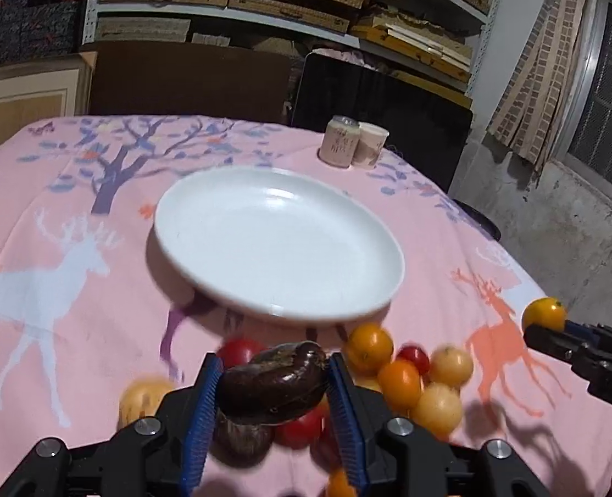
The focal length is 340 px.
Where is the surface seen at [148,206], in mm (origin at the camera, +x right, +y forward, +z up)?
(-178, 355, 51)

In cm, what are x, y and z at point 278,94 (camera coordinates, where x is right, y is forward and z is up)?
(-10.7, 136.5, 67.3)

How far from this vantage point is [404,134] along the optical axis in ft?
5.174

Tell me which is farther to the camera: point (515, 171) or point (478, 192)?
point (478, 192)

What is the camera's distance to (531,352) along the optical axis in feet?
1.105

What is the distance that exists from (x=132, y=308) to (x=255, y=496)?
0.168 meters

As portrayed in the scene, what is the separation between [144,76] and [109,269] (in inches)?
47.82

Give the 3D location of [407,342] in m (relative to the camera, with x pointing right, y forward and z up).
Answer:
(0.096, 0.296, -0.086)

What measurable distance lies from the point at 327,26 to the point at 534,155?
1.074 meters

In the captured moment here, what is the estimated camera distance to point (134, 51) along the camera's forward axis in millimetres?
1062

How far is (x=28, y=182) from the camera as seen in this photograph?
326mm

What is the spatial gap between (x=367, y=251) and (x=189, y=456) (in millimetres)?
340

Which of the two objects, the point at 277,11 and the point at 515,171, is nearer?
the point at 277,11

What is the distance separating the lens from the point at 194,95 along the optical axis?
1.244 meters

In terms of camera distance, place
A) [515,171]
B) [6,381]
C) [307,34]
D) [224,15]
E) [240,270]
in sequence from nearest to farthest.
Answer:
[6,381], [240,270], [224,15], [307,34], [515,171]

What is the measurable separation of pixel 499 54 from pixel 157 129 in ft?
6.123

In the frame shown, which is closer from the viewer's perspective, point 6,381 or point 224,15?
point 6,381

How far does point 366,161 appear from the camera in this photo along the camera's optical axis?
669mm

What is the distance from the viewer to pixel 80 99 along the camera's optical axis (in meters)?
1.016

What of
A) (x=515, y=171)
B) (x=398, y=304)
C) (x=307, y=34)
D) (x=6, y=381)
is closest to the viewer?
(x=6, y=381)

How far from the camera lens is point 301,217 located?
0.416 m

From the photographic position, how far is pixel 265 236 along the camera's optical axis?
361mm

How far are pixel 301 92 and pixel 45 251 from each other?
4.196ft
